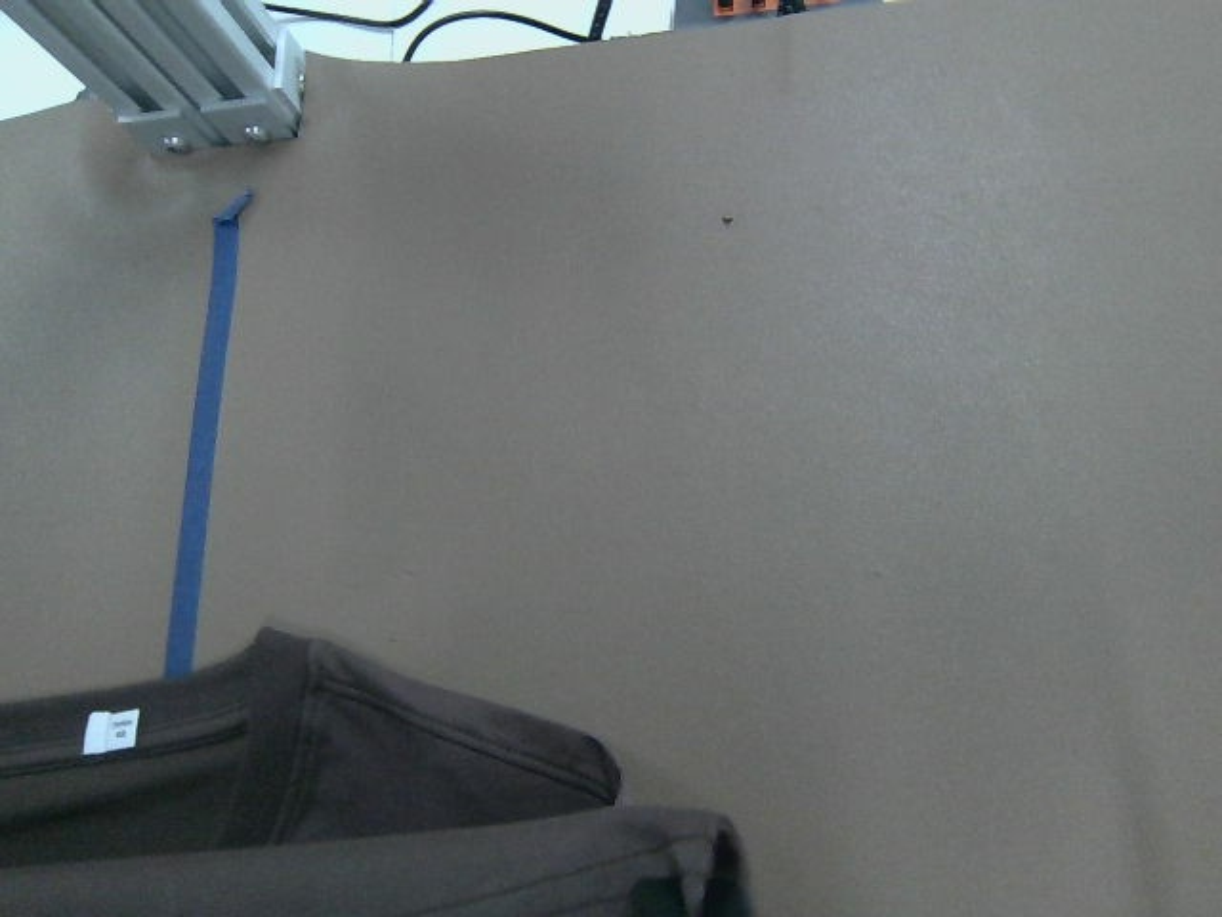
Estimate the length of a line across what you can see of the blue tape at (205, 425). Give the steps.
Real span ≈ 17.3 cm
Opposite edges: (174, 676), (233, 202)
Apparent span = √((233 - 174)² + (676 - 202)²) = 478 px
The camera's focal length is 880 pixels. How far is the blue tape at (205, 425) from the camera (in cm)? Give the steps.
Depth = focal length · real span / apparent span = 880 · 17.3 / 478 = 31.8 cm
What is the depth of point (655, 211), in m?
0.30
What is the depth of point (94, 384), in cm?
32.3
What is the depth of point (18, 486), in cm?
31.8
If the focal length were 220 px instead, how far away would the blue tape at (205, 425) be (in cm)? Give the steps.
Depth = focal length · real span / apparent span = 220 · 17.3 / 478 = 8.0 cm
